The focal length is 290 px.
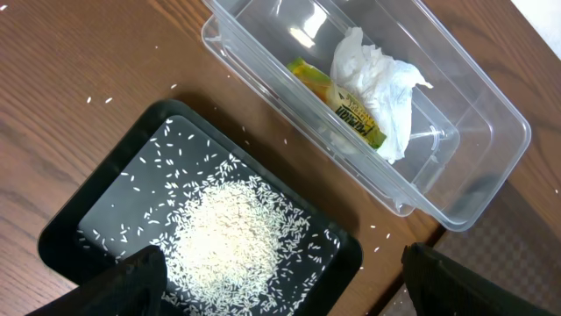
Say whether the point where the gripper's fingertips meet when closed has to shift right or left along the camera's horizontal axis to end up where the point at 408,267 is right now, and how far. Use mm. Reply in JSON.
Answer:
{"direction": "right", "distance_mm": 41}

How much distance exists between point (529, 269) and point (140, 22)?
596mm

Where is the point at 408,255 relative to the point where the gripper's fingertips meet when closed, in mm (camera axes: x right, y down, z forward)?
(41, -3, -6)

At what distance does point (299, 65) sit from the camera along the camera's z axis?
1.045ft

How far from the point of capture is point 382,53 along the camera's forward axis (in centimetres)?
33.3

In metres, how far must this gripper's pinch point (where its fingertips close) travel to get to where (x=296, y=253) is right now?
0.249

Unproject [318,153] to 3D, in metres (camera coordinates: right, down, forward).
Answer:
(0.043, -0.007, 0.340)

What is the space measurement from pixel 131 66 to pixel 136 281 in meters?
0.279

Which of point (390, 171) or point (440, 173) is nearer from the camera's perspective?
point (390, 171)

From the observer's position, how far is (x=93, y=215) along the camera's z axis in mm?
288

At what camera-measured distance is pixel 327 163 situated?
342mm

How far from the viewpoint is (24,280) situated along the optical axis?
27.9 centimetres

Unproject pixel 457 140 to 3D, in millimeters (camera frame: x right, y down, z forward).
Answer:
(216, -23, 349)

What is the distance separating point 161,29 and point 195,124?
0.108 m

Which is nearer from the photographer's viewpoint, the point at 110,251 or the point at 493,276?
the point at 110,251

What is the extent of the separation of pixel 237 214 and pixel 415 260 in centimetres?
25.2

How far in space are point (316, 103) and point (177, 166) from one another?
16.6 cm

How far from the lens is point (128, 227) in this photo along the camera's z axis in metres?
0.295

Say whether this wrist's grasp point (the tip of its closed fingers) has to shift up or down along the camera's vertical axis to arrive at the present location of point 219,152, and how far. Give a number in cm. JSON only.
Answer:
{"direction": "up", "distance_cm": 4.1}

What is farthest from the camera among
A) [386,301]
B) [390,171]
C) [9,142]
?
[386,301]

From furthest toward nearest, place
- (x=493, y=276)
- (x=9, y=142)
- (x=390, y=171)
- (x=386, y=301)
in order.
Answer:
(x=493, y=276), (x=386, y=301), (x=9, y=142), (x=390, y=171)

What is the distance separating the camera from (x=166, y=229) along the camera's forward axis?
30.2 centimetres

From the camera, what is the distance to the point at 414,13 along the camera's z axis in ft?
0.880

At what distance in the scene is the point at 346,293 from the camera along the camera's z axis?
34.8 cm

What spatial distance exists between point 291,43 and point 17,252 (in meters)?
0.358

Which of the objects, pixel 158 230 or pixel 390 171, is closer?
pixel 390 171

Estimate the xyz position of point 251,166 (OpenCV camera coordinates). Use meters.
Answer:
(-0.035, 0.009, 0.319)
